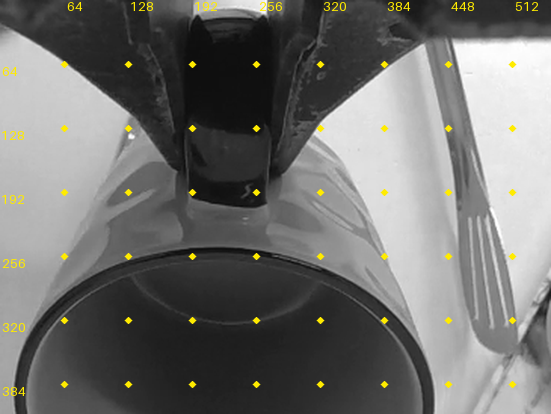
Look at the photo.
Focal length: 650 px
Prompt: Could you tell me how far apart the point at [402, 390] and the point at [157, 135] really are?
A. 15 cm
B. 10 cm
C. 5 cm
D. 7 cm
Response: D

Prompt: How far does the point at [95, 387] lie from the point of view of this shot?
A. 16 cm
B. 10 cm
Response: A

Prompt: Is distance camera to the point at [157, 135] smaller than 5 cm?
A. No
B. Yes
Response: A

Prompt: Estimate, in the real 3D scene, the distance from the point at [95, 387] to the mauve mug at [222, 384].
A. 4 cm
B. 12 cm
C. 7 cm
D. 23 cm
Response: A

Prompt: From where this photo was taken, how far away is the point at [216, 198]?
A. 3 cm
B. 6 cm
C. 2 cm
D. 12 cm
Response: D

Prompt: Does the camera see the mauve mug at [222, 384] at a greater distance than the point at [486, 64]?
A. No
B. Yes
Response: A

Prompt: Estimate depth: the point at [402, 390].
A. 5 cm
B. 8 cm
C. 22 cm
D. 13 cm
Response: D

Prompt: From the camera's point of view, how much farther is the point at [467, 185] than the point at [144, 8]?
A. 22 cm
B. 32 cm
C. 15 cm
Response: A

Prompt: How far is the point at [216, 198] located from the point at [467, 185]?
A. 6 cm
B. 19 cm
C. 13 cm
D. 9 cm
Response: B

